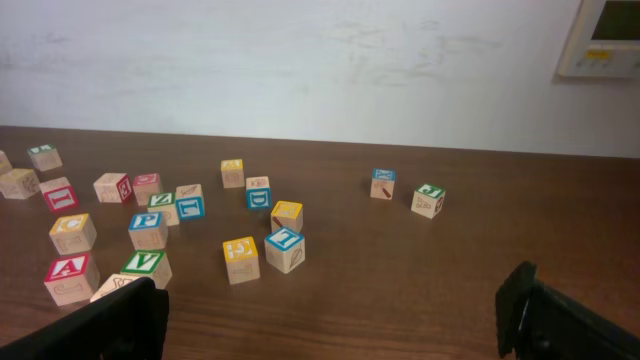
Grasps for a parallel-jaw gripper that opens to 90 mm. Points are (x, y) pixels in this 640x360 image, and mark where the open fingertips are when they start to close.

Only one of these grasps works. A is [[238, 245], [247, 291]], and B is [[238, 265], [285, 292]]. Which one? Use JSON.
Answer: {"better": "A", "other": "finger_hits_object"}

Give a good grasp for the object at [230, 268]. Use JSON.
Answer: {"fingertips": [[222, 254], [265, 279]]}

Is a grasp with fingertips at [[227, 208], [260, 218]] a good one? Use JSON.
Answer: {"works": false, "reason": "misses"}

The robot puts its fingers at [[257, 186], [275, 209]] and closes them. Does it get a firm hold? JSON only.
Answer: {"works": true}

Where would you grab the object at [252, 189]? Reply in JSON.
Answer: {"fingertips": [[240, 199], [278, 197]]}

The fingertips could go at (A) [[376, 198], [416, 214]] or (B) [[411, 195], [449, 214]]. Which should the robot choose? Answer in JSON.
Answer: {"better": "B", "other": "misses"}

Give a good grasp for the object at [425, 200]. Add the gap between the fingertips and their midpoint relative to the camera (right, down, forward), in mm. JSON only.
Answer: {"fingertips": [[409, 198], [445, 213]], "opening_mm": 53, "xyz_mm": [148, 36, 437]}

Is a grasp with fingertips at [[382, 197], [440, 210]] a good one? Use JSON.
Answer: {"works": false, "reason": "slips"}

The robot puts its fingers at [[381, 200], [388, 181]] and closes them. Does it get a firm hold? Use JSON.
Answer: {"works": true}

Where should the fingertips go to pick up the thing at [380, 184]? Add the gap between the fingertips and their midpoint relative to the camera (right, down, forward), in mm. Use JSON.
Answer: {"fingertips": [[363, 184], [401, 196]], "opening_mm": 58, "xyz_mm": [93, 17, 466]}

